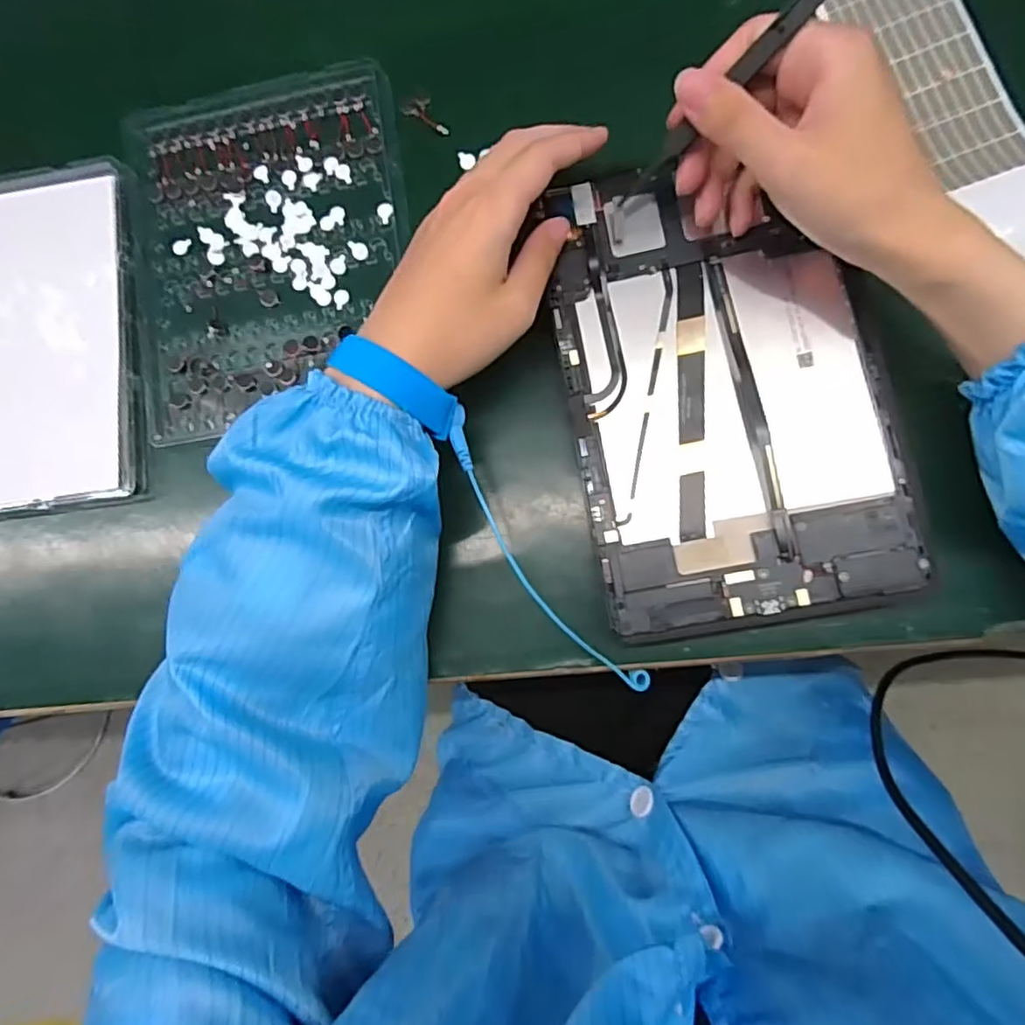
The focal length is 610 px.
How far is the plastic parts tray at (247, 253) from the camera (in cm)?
36.9
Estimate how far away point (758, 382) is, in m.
0.298
